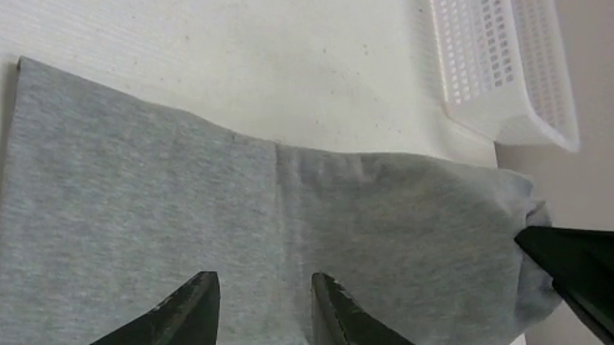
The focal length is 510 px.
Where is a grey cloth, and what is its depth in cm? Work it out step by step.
Pixel: (131, 195)
Endpoints: (1, 212), (548, 278)
Size in the image = √((548 - 1)² + (278 - 212)²) = 551 px
Real size ≈ 29.8 cm
Distance = focal length × real size / size in the image = 510 × 29.8 / 551 = 27.6 cm
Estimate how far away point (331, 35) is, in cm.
47.9
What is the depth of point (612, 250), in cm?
27.5
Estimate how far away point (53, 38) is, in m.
0.276
